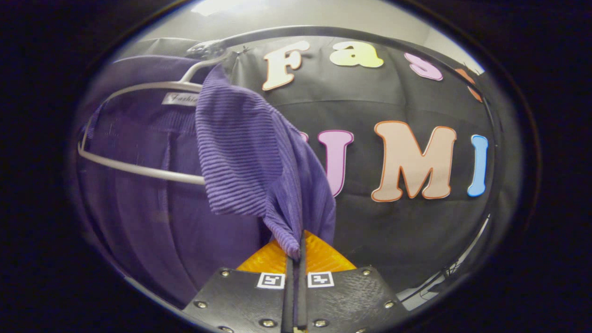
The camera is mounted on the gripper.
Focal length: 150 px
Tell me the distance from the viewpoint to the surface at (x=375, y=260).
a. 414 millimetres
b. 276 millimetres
a
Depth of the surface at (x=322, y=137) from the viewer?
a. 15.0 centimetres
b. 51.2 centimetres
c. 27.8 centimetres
b
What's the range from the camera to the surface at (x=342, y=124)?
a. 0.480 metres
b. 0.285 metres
a
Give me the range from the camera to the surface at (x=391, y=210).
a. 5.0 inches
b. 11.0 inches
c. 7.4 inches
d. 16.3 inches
d
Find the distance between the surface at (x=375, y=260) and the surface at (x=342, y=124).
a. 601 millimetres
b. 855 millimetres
a
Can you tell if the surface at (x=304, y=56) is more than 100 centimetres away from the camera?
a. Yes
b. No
b
